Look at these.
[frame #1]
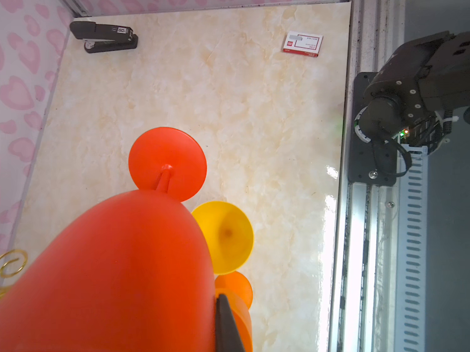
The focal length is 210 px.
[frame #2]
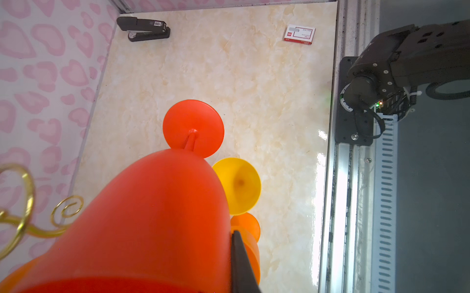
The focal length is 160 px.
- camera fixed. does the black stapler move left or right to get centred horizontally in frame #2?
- Right.
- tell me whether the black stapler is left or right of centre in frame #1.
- Left.
